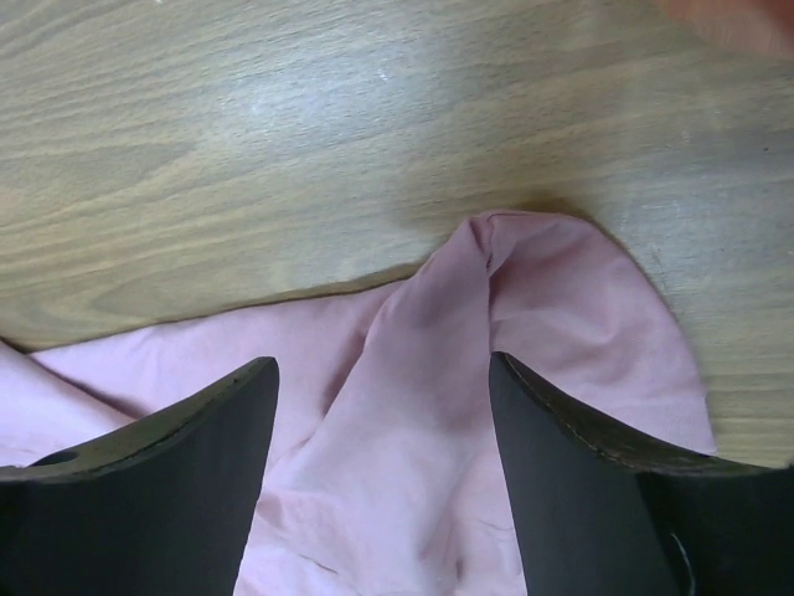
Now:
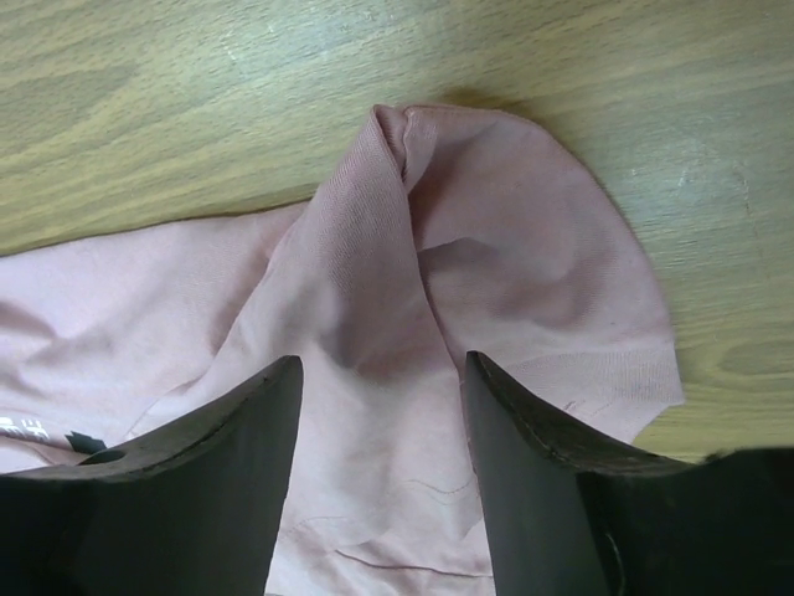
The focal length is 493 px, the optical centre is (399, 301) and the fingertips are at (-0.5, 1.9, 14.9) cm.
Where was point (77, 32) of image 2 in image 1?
[151, 116]
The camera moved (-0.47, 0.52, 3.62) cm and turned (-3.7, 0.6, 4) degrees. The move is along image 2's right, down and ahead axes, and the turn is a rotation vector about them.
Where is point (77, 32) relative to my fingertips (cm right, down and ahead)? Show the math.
In image 1: (151, 116)
Lens distortion: small
With the camera's turn undone = (151, 116) rotated by (3.7, -0.6, -4) degrees = (124, 96)
Parallax in y = 96 - 32 = 64 px
Pixels from centre = 96 - 301 = -205 px
Depth = (focal length * move down - pixels from centre * move ahead) / parallax = (493 * 0.52 - (-205) * 3.62) / 64 = (256.36 - (-742.1)) / 64 = 998.46 / 64 = 15.6 cm
Right of the camera ~ -10.4 cm
Down from the camera ~ -8.6 cm
From the fingertips = (right, down, depth) - fingertips = (-10.4, -8.6, 15.6) - (-0.5, 1.9, 14.9) = (-9.9, -10.5, 0.7) cm
Is that point where the fingertips would close? no
